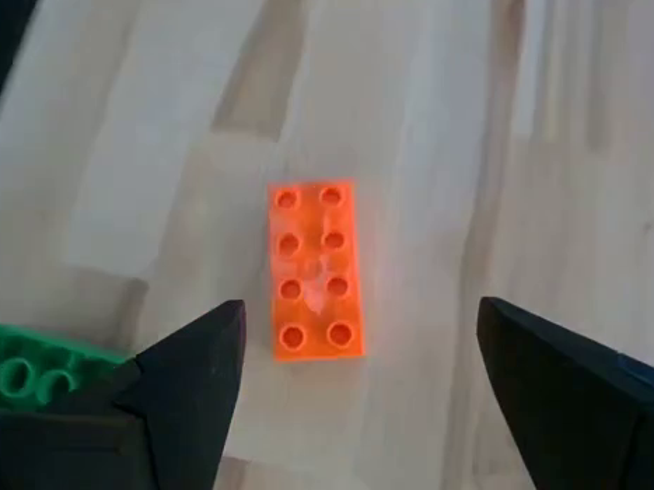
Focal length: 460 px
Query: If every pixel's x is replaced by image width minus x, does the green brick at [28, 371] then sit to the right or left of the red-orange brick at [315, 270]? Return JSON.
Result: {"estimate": "right"}
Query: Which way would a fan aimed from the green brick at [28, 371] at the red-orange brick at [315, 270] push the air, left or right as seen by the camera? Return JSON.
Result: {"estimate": "right"}
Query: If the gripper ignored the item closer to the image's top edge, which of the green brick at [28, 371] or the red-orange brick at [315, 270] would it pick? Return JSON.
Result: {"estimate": "the green brick"}
